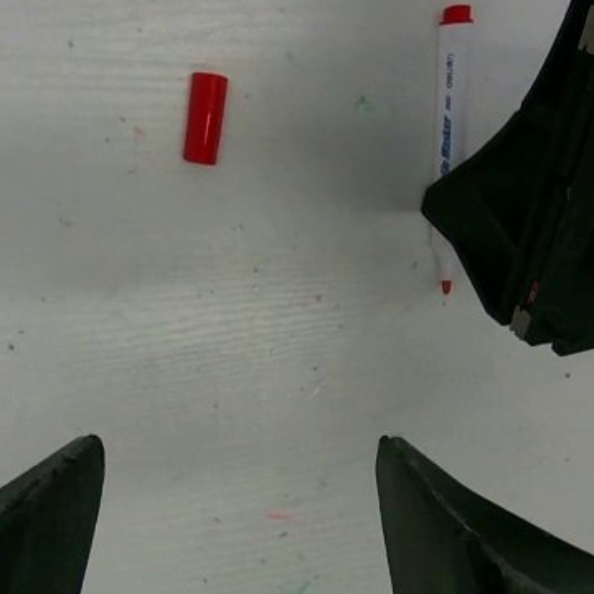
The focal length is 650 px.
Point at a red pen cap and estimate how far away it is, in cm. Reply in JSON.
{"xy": [210, 86], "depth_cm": 21.9}
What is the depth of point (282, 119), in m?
0.237
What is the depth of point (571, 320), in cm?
17.6
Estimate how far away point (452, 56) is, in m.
0.249
